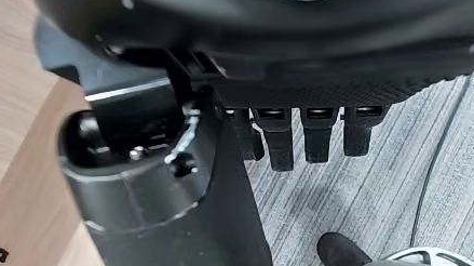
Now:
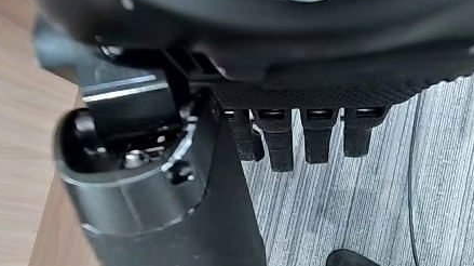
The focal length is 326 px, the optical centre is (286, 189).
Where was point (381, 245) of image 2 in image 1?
[376, 239]
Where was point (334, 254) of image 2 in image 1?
[328, 234]
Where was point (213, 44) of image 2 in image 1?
on the gripper
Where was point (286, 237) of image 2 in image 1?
[284, 206]
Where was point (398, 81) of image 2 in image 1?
on the gripper
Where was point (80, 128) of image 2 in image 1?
on the gripper
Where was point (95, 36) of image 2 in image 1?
on the gripper
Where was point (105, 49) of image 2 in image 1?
on the gripper
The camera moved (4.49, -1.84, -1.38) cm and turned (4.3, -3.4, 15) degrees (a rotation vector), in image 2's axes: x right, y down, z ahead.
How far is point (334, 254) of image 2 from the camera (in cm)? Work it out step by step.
In image 1: (328, 234)
Lens distortion: small
Corrected for the turn = (328, 234) rotated by (-4.3, 3.4, -15) degrees = (362, 244)
Parallax in x = 362 - 334 = 28 px
Pixels from centre = 362 - 286 = 76 px
Depth = (focal length * move right - pixels from centre * move ahead) / parallax = (326 * 4.49 - 76 * (-1.38)) / 28 = (1463.74 - (-104.88)) / 28 = 1568.62 / 28 = 56.0 cm
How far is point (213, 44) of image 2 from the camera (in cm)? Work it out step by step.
In image 1: it moves with the camera, so can't triangulate
Estimated depth: about 5.0 cm
